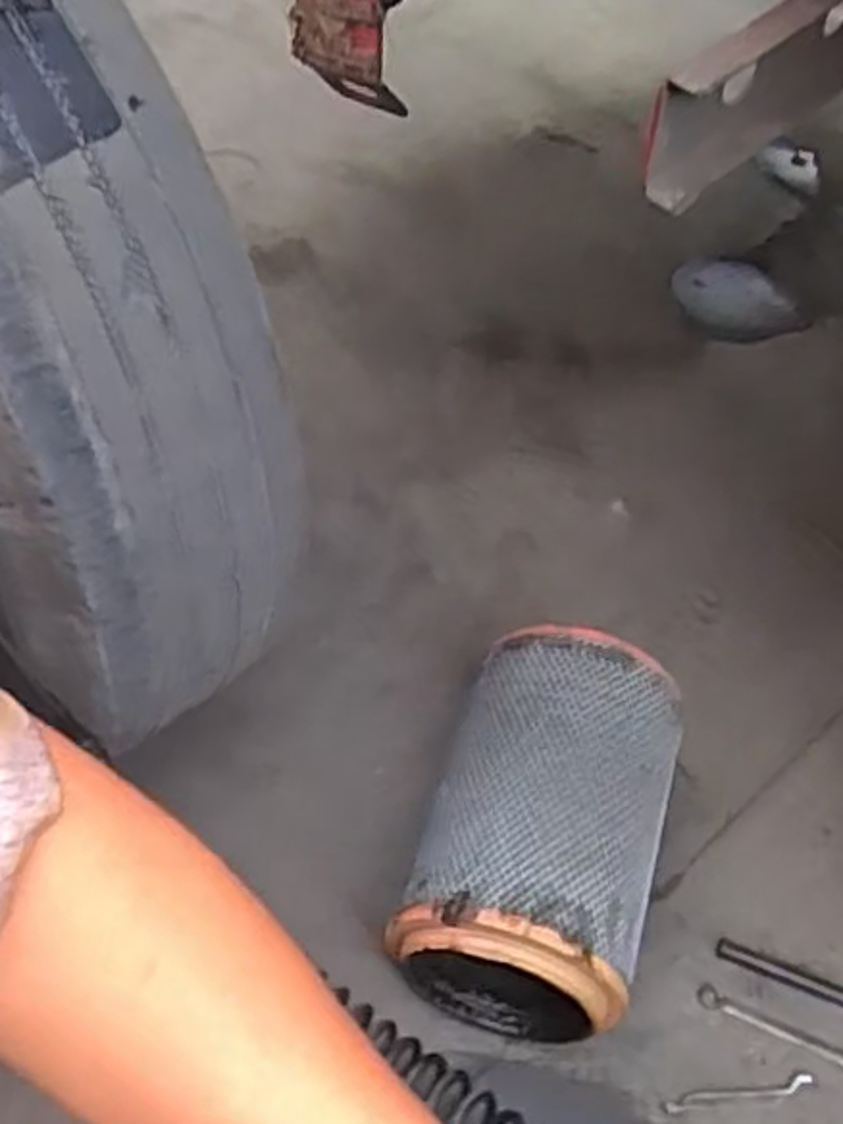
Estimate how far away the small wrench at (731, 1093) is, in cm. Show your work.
Edges: (661, 1108), (815, 1080)
Physical span parallel to the image plane ≈ 18.6 cm
Apparent span = √((815 - 661)² + (1108 - 1080)²) = 157 px
Focal length ≈ 1110 px
Depth = focal length · physical span / apparent span = 1110 · 18.6 / 157 = 131.5 cm
